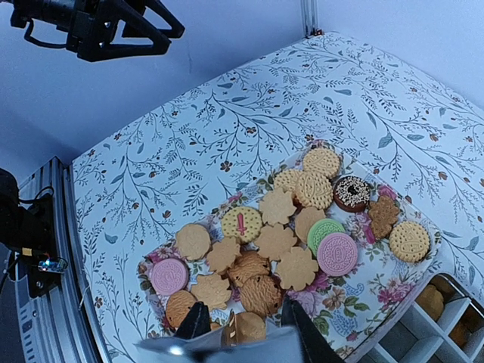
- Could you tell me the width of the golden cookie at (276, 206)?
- approx. 0.037 m
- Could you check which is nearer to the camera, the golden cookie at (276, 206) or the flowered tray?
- the flowered tray
